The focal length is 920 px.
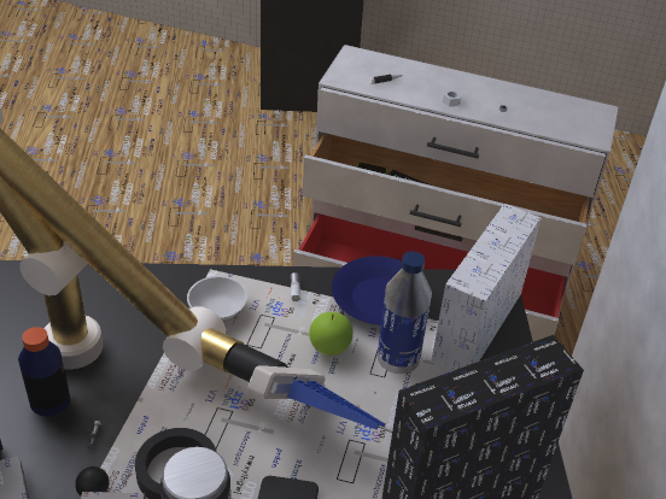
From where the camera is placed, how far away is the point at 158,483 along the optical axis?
1.136 metres

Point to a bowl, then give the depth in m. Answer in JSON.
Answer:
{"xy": [218, 295], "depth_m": 1.410}

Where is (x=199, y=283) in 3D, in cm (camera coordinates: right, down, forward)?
(-20.0, 5.2, 139.9)

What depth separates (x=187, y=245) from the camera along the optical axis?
2.701 meters

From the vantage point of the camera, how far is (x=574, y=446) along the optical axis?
5.344ft

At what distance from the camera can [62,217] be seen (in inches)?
45.52

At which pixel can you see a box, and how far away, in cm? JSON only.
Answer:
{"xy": [475, 446], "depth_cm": 96.2}

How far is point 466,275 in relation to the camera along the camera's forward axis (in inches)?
49.02

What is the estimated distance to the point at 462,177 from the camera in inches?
91.72

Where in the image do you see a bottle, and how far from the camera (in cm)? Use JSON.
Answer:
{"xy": [44, 373], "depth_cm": 117.9}

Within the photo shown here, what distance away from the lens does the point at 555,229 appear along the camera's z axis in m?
2.089

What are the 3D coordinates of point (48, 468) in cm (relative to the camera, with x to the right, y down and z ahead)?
(-35.6, 27.5, 117.4)

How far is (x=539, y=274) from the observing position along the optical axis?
237.6 centimetres

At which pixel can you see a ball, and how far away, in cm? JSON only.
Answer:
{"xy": [92, 480], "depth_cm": 111.9}

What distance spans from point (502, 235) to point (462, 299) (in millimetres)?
138
